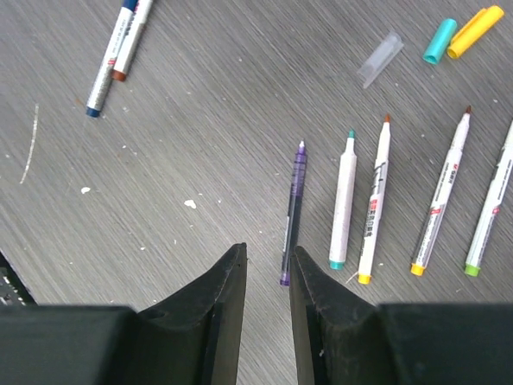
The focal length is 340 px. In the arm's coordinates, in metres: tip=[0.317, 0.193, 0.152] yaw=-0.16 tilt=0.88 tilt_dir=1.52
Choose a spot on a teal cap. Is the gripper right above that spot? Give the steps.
Teal cap: pixel (438, 45)
Spot straight below the gripper: (291, 233)
Gap right in the picture ≈ 0.113 m
Gap up in the picture ≈ 0.142 m
Picture right, in the arm's axes = (cos(yaw), sin(yaw)) = (cos(-0.16), sin(-0.16)) = (0.987, -0.159)
Picture up, in the arm's axes = (-sin(yaw), cos(yaw)) = (0.159, 0.987)
Move = gap right × picture right + gap up × picture up = 0.113 × (0.987, -0.159) + 0.142 × (0.159, 0.987) = (0.134, 0.122) m
Target = tip + move = (0.317, 0.193) + (0.134, 0.122) = (0.451, 0.315) m
Length of the move = √(0.134² + 0.122²) = 0.181 m
Lined up (within 0.02 m)? 0.181 ≥ 0.02, so no
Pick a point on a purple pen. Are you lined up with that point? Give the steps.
Purple pen: pixel (300, 163)
Spot straight below the gripper: (291, 233)
Gap right in the picture ≈ 0.007 m
Gap up in the picture ≈ 0.056 m
Picture right, in the arm's axes = (cos(yaw), sin(yaw)) = (cos(-0.16), sin(-0.16)) = (0.987, -0.159)
Picture up, in the arm's axes = (-sin(yaw), cos(yaw)) = (0.159, 0.987)
Move = gap right × picture right + gap up × picture up = 0.007 × (0.987, -0.159) + 0.056 × (0.159, 0.987) = (0.016, 0.054) m
Target = tip + move = (0.317, 0.193) + (0.016, 0.054) = (0.333, 0.247) m
Length of the move = √(0.016² + 0.054²) = 0.056 m
Lined up (within 0.02 m)? 0.056 ≥ 0.02, so no
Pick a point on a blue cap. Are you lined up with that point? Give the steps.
Blue cap: pixel (92, 112)
Spot straight below the gripper: (291, 233)
Gap right in the picture ≈ -0.181 m
Gap up in the picture ≈ 0.109 m
Picture right, in the arm's axes = (cos(yaw), sin(yaw)) = (cos(-0.16), sin(-0.16)) = (0.987, -0.159)
Picture up, in the arm's axes = (-sin(yaw), cos(yaw)) = (0.159, 0.987)
Move = gap right × picture right + gap up × picture up = -0.181 × (0.987, -0.159) + 0.109 × (0.159, 0.987) = (-0.161, 0.136) m
Target = tip + move = (0.317, 0.193) + (-0.161, 0.136) = (0.156, 0.329) m
Length of the move = √((-0.161)² + 0.136²) = 0.211 m
Lined up (within 0.02 m)? 0.211 ≥ 0.02, so no
